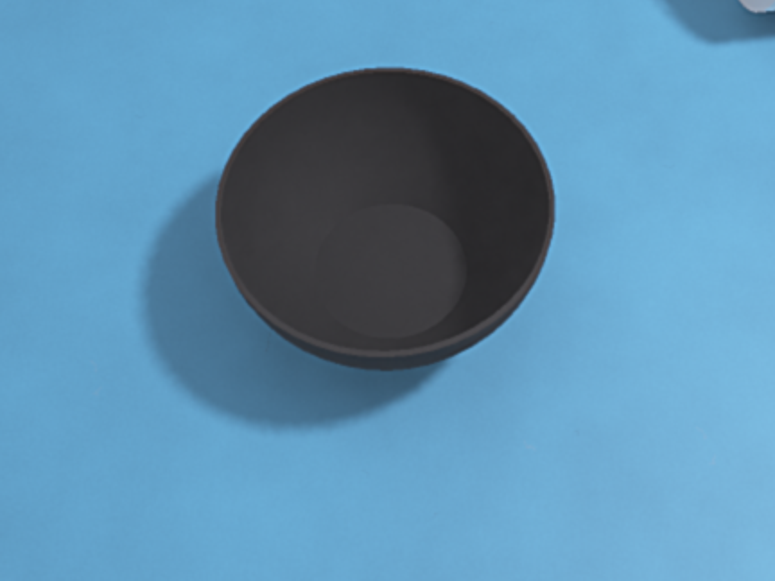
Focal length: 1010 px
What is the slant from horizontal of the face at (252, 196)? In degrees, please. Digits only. 68
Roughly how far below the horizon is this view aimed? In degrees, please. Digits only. 63
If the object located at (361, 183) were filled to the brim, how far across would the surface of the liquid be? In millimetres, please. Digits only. 90
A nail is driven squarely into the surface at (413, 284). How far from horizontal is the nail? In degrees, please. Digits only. 90
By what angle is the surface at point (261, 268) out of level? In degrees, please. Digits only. 58
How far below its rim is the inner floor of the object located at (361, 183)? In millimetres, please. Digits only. 40
